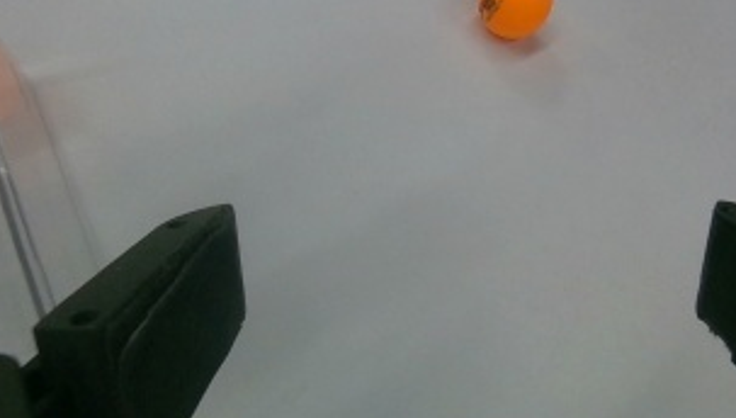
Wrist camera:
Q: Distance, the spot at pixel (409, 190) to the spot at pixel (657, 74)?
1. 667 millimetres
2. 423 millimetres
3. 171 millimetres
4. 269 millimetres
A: 3
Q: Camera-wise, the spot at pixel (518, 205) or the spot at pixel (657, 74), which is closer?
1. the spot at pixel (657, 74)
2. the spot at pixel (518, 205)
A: 2
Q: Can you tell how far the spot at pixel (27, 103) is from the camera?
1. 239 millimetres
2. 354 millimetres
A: 1
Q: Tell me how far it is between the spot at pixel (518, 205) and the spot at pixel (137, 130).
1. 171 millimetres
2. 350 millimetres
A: 1
